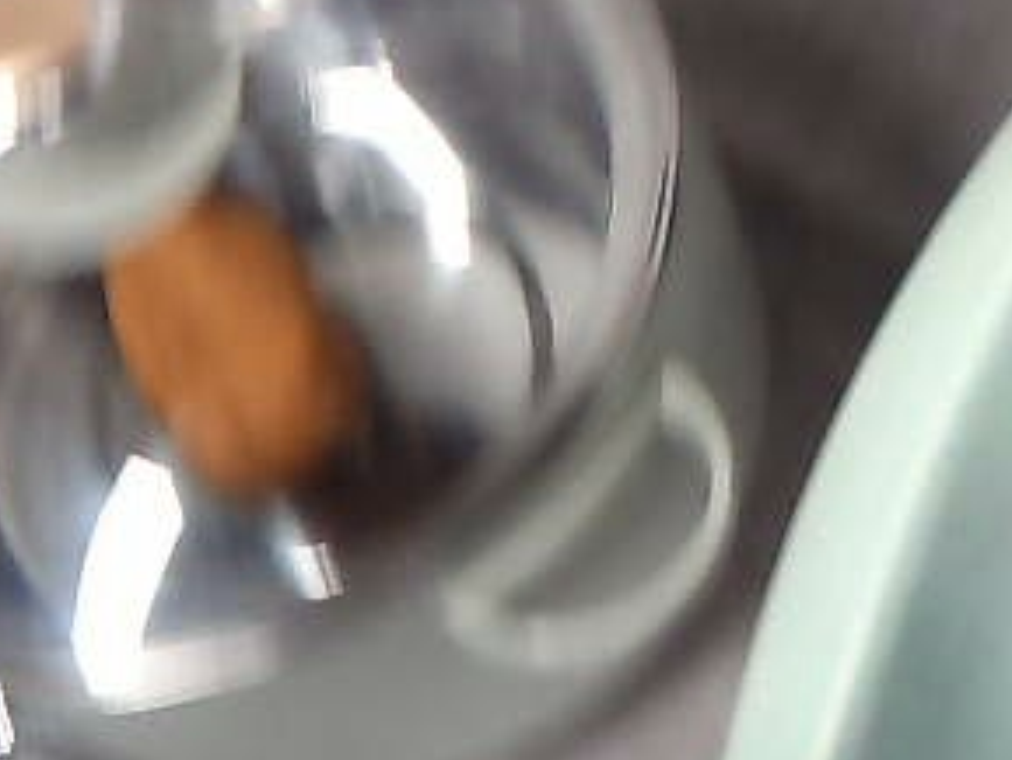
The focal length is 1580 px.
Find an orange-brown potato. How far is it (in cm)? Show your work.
Pixel: (232, 341)
Edge pixels: (152, 403), (320, 301)
Size in pixels = √((320 - 152)² + (403 - 301)²) = 197 px
Physical size ≈ 4.8 cm
Depth = focal length · physical size / size in pixels = 1580 · 4.8 / 197 = 38.5 cm
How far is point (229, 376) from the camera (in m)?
0.383
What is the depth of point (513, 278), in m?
0.461
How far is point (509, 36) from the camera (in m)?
0.389
